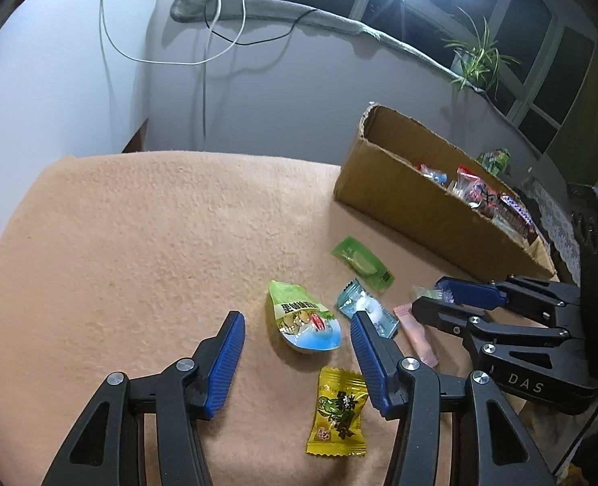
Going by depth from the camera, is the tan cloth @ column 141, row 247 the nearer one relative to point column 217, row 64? Yes.
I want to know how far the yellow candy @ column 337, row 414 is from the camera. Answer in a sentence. The camera depth at the yellow candy @ column 337, row 414 is 95 mm.
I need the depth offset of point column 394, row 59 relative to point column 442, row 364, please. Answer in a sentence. In this image, point column 394, row 59 is behind point column 442, row 364 by roughly 333 mm.
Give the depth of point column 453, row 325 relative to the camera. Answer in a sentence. The range from the camera to point column 453, row 325 is 120 mm.
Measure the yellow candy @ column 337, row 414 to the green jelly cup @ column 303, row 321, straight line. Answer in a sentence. The Euclidean distance from the yellow candy @ column 337, row 414 to the green jelly cup @ column 303, row 321 measures 49 mm.
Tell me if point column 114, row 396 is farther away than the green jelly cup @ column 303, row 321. No.
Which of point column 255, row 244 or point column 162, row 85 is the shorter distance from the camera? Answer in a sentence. Weighing point column 255, row 244 against point column 162, row 85 for camera distance, the nearer is point column 255, row 244.
